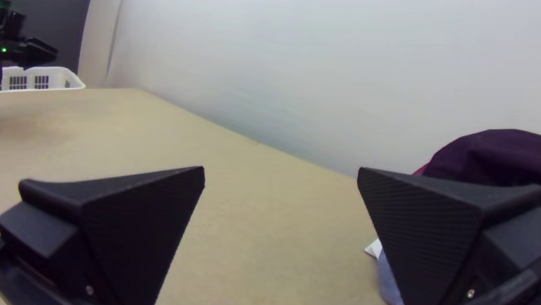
Is the spot at (331,89) further away from the camera than the spot at (224,231)? -> Yes
quick q: the spot at (388,255) under 6 cm from the cam? -> No
Distance of the spot at (252,124) from camera < 100 cm? -> Yes
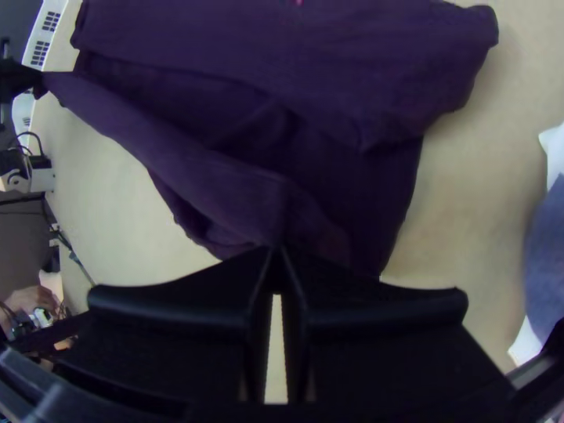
Is the spot at (127,47) further away from the camera than the spot at (460,12)? -> Yes
quick q: the spot at (110,209) under 20 cm from the cam? -> No
Distance of the spot at (441,192) from camera < 12 cm? -> No
